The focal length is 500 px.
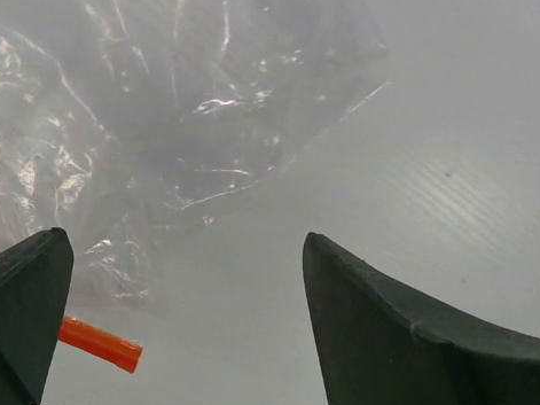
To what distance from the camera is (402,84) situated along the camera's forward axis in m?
0.272

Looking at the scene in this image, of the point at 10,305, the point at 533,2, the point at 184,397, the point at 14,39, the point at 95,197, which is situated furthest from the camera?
the point at 184,397

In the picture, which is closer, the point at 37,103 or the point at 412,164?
the point at 37,103

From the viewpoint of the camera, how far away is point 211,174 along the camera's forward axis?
26.1cm

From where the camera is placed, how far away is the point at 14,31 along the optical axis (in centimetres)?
21.7

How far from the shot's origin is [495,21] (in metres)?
0.274

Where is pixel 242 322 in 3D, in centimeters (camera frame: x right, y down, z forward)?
(-1.7, 7.0, 29.3)

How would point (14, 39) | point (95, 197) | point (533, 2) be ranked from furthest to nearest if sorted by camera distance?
point (533, 2) → point (95, 197) → point (14, 39)

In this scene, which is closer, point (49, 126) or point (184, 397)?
point (49, 126)

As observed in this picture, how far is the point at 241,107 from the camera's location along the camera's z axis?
25.4 centimetres

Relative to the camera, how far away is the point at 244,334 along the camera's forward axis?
296 mm

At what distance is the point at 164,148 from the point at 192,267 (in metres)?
0.069

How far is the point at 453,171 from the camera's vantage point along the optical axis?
0.295m

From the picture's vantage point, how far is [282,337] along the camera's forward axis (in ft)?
0.993

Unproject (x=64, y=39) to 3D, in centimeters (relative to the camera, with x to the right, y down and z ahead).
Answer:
(-9.8, -7.8, 22.3)

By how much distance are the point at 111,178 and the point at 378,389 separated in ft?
0.635

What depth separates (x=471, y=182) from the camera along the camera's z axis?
11.81 inches

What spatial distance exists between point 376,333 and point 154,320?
0.693 feet

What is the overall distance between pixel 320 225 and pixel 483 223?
0.325ft

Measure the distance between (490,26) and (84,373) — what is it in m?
0.293

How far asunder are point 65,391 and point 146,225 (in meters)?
0.114

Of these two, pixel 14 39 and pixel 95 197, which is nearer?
pixel 14 39

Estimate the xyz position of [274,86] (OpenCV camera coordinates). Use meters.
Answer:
(0.002, -0.059, 0.255)
